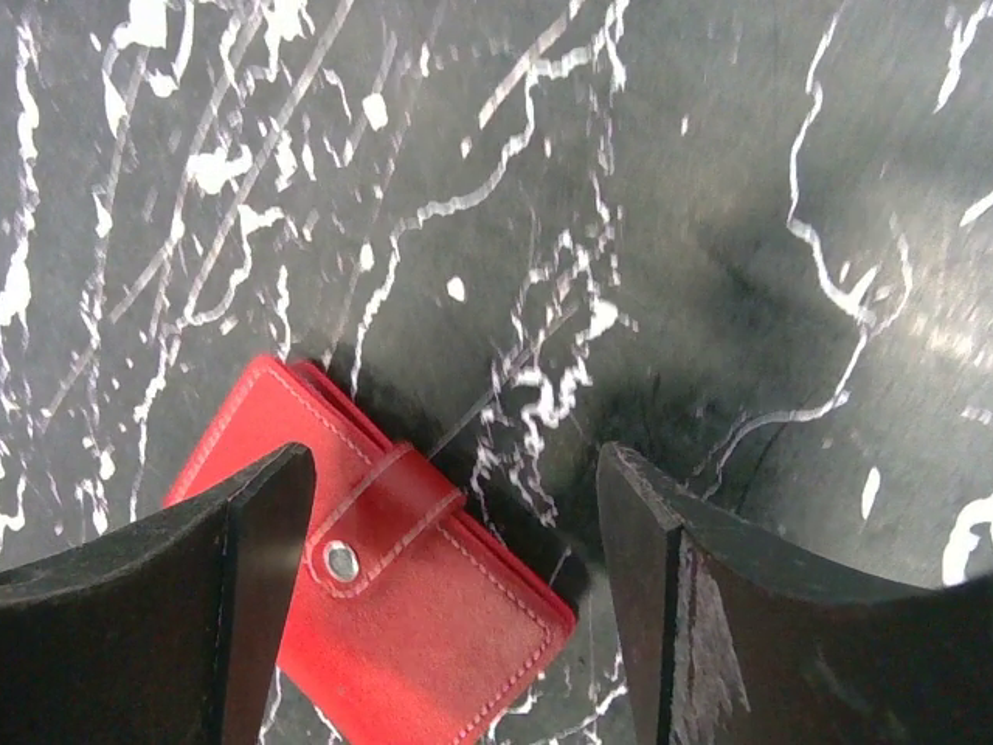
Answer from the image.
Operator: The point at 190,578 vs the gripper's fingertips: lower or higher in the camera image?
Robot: lower
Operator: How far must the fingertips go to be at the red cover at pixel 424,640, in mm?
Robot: 48
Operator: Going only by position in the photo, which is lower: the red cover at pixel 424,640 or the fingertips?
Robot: the red cover at pixel 424,640
